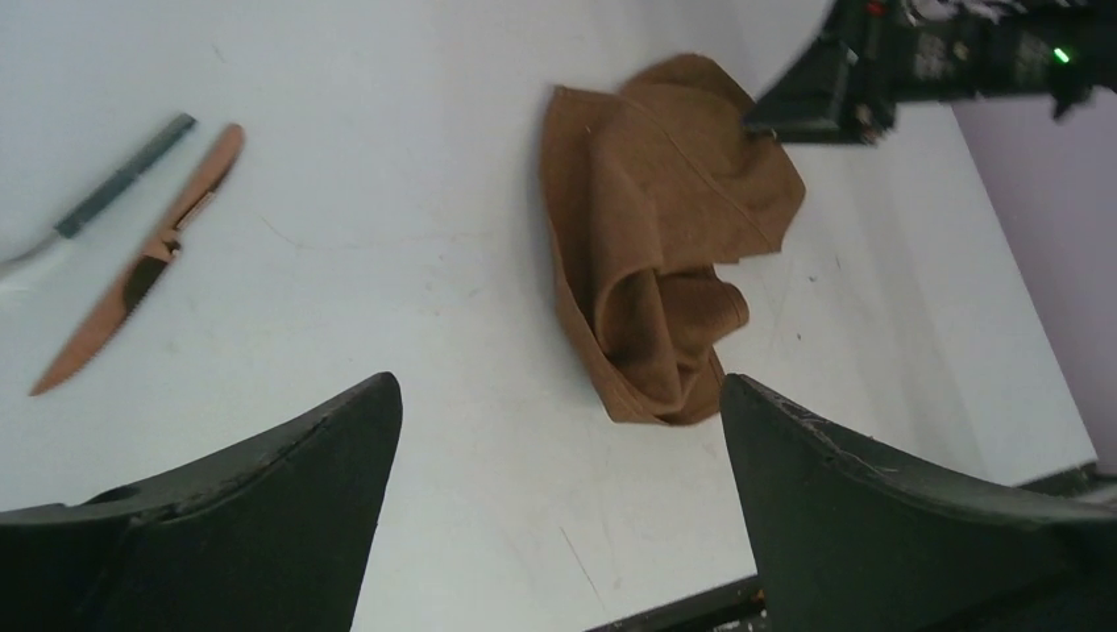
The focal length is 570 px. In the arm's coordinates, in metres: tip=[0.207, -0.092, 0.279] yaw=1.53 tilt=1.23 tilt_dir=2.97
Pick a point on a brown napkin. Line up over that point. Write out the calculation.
Brown napkin: pixel (672, 196)
Going straight down, the gripper lands at: (419, 462)
Error right in the picture ≈ 0.203 m
Error up in the picture ≈ 0.235 m
Picture right, in the arm's axes = (cos(yaw), sin(yaw)) = (cos(1.53), sin(1.53)) = (0.041, 0.999)
Picture up, in the arm's axes = (-sin(yaw), cos(yaw)) = (-0.999, 0.041)
Move = error right × picture right + error up × picture up = 0.203 × (0.041, 0.999) + 0.235 × (-0.999, 0.041) = (-0.226, 0.212) m
Goal = tip + move = (0.207, -0.092) + (-0.226, 0.212) = (-0.019, 0.120) m
Distance to move = √((-0.226)² + 0.212²) = 0.310 m
Lined up before the move (within 0.02 m)? 0.310 ≥ 0.02, so no
